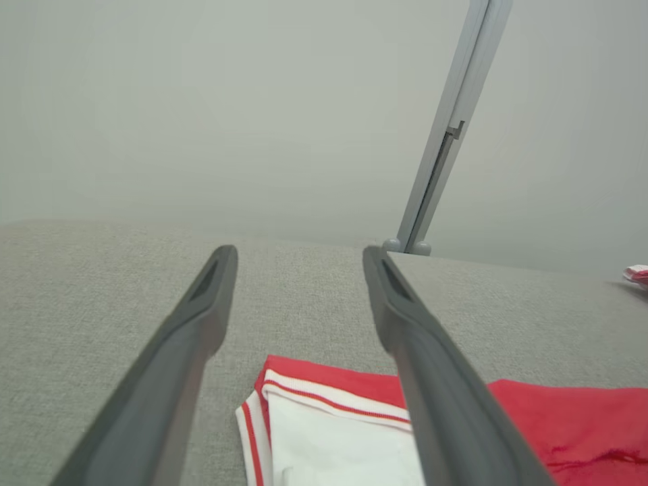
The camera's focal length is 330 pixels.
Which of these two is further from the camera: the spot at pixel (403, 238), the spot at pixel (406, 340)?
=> the spot at pixel (403, 238)
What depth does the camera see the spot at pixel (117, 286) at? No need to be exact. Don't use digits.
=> twenty-nine centimetres
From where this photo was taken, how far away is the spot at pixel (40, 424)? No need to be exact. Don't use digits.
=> eighteen centimetres
